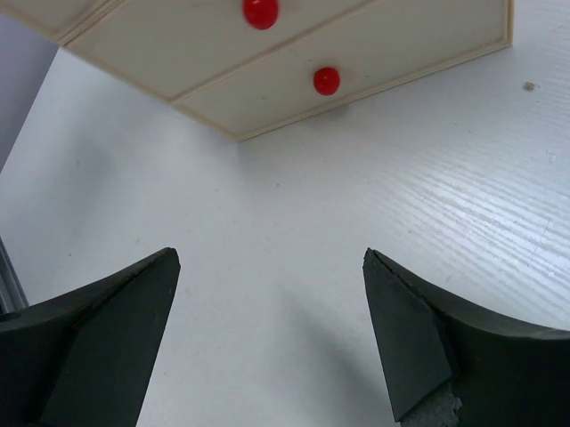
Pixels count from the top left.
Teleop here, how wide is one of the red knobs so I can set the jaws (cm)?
2
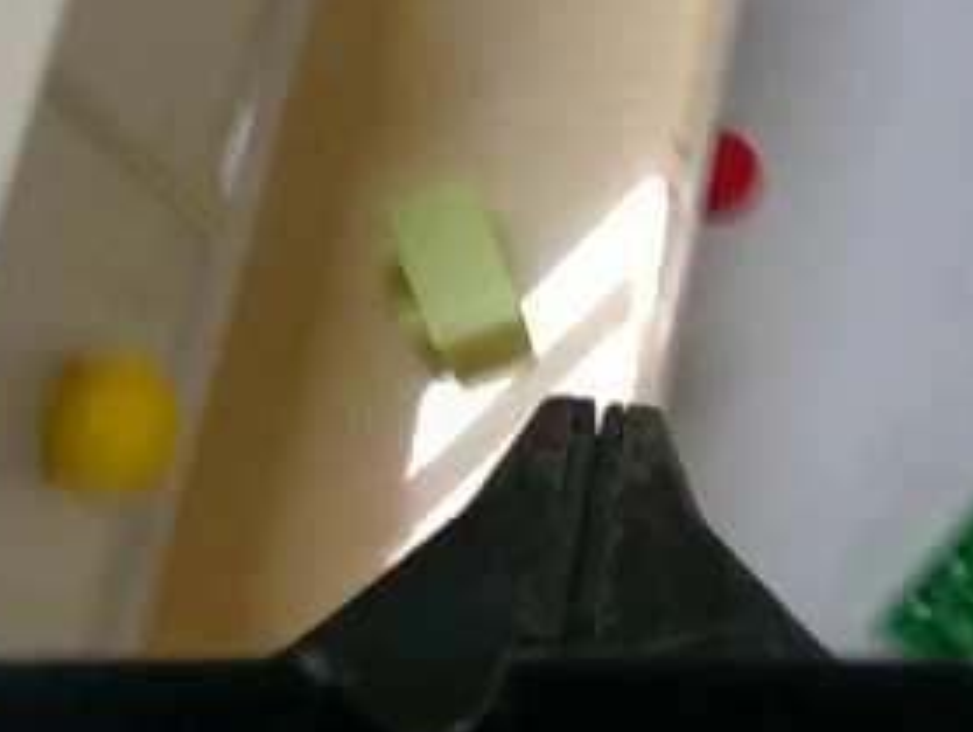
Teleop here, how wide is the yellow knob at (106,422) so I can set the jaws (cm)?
2
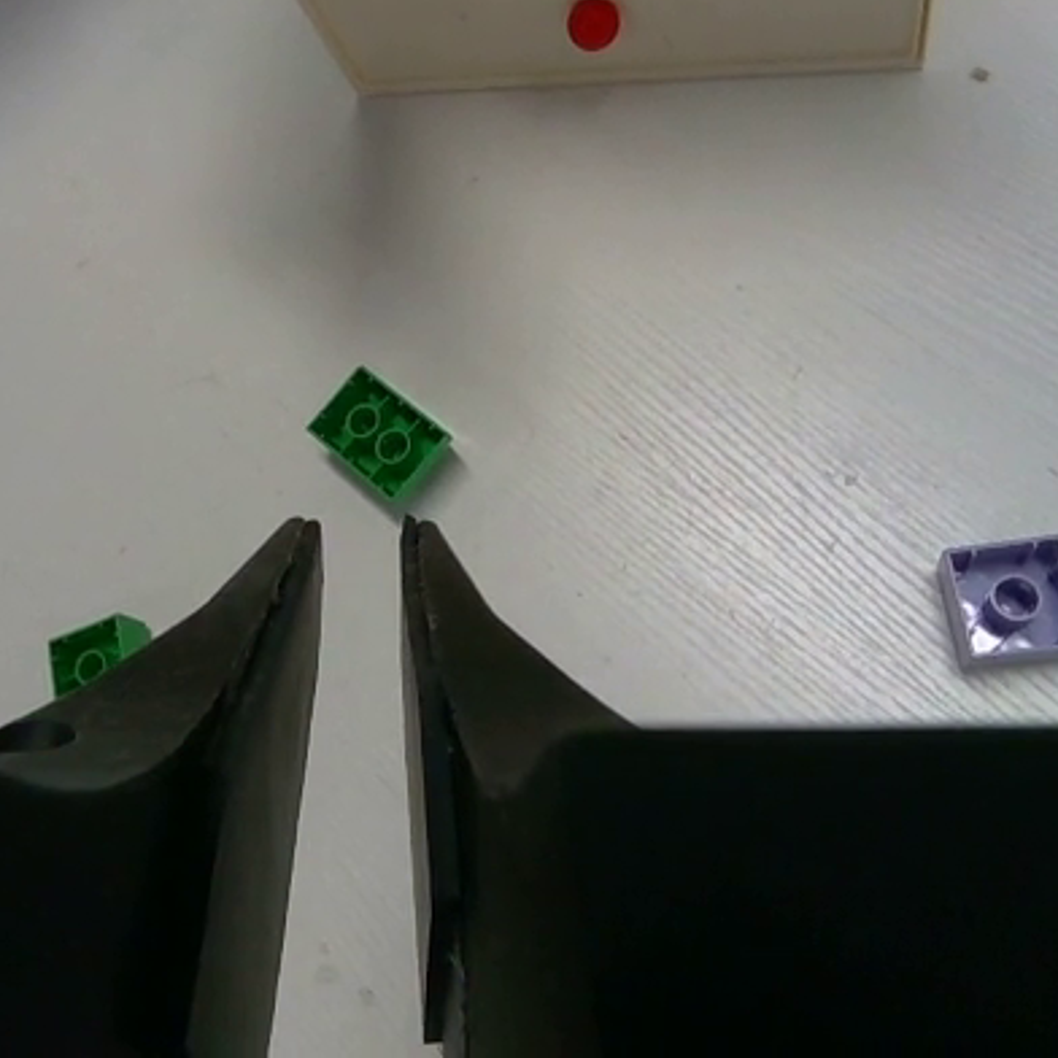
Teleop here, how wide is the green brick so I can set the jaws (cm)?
3
